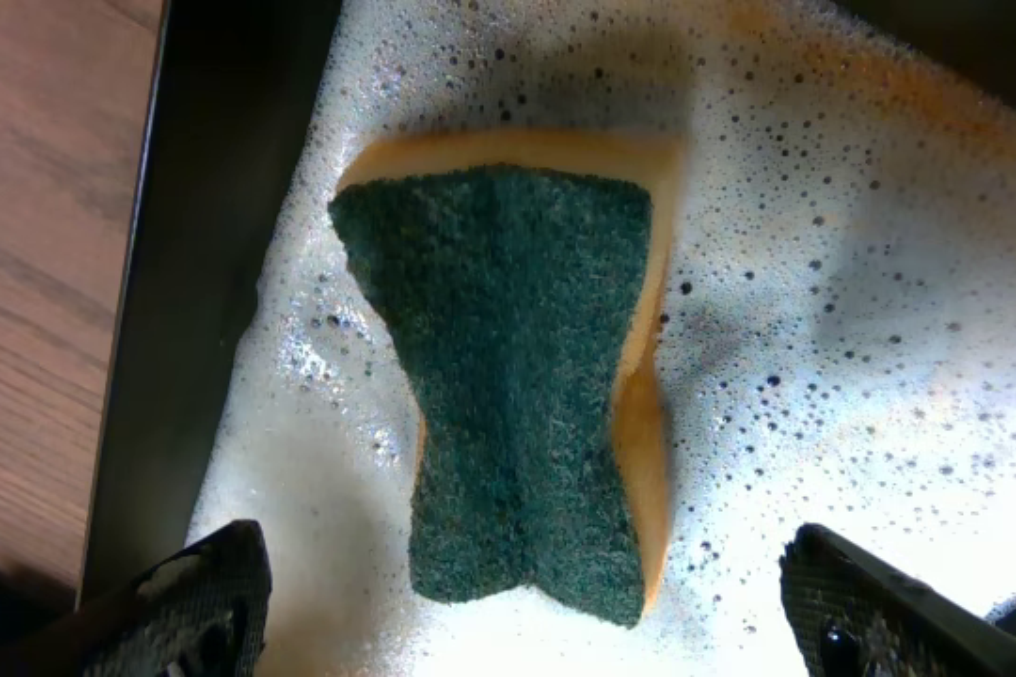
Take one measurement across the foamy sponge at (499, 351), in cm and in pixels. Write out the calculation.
Physical size ~ 9.0 cm
Edge pixels: (490, 595), (509, 131)
Size in the image = sqrt((509 - 490)**2 + (595 - 131)**2) = 464 px
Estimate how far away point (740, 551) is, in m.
0.141
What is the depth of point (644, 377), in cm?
12.4
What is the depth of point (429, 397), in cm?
11.1
